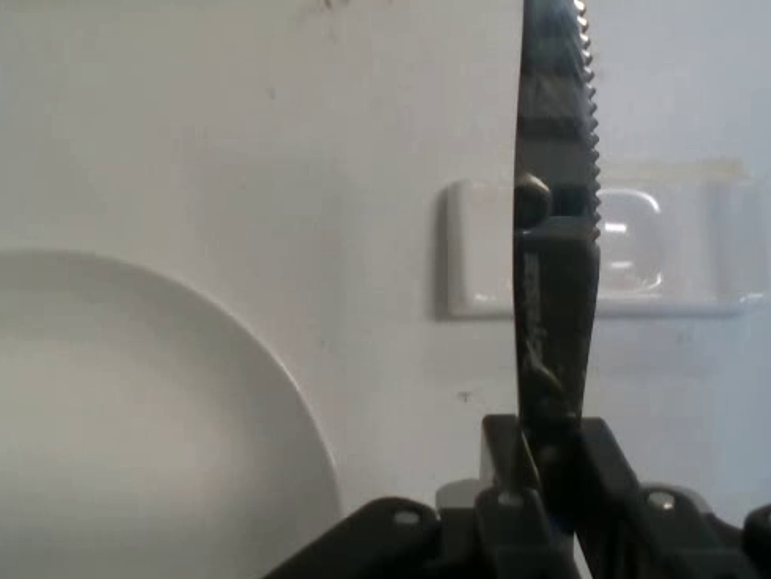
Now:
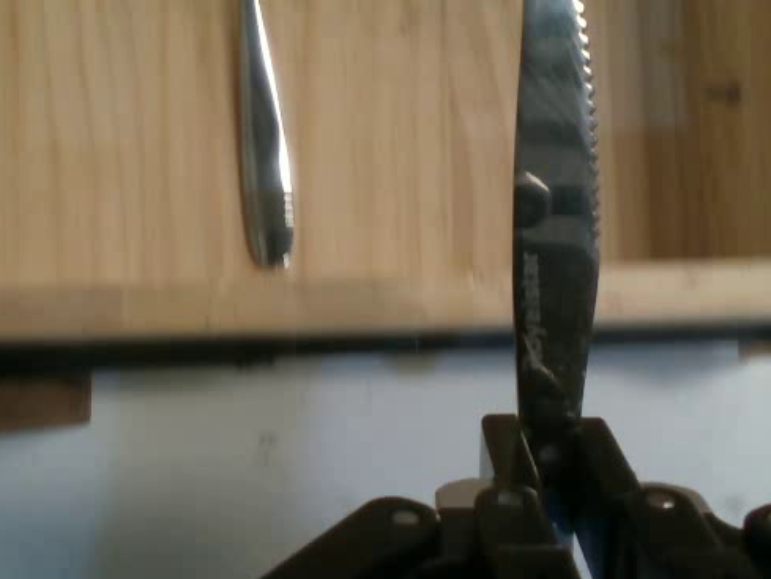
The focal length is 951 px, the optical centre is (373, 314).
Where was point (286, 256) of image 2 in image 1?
out of view
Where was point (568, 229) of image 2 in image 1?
moved
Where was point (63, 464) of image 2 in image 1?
out of view
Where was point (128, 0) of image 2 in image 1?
out of view
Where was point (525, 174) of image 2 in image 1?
moved
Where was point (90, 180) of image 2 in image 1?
out of view
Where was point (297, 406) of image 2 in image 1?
out of view
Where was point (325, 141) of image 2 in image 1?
out of view
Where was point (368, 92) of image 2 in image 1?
out of view
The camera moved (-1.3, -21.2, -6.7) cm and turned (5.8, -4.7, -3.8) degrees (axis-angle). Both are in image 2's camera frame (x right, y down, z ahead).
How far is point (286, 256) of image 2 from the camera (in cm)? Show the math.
In image 1: out of view, so can't triangulate
Depth by eye ≈ 36.9 cm
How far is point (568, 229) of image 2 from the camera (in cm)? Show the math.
In image 1: it moved, so can't triangulate
Depth by eye ≈ 16.6 cm
